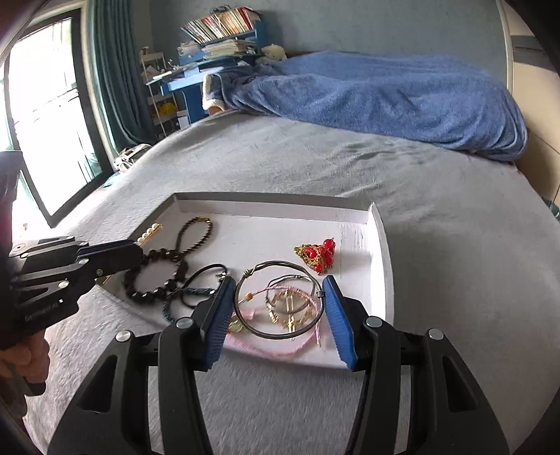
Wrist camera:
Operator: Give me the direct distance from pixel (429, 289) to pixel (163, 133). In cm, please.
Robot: ~230.0 cm.
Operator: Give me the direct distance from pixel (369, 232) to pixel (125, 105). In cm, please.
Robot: ~209.4 cm.
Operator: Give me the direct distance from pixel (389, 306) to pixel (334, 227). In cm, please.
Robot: ~13.4 cm.
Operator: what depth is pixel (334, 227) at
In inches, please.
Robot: ~10.2 in.
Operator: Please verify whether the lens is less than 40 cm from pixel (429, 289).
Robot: Yep.
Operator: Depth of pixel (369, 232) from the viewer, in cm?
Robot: ~23.8 cm.
